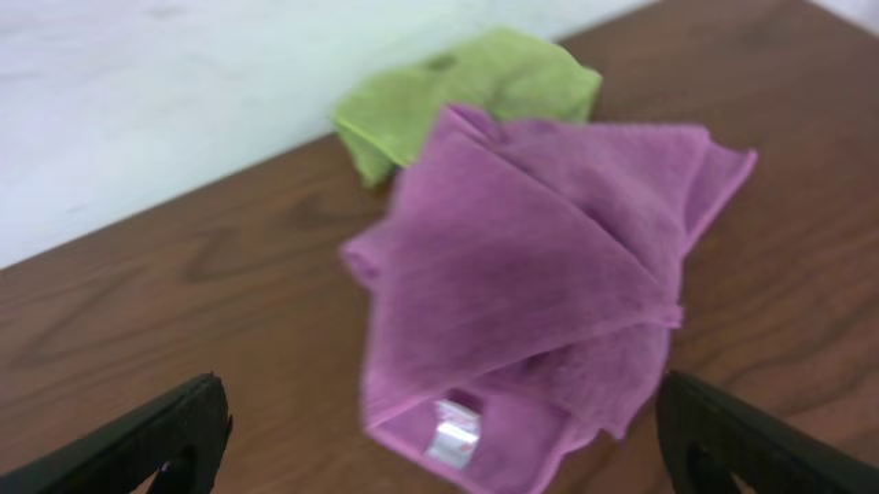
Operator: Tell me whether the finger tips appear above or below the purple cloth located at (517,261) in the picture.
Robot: below
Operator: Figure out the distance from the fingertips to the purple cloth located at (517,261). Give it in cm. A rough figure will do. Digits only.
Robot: 13
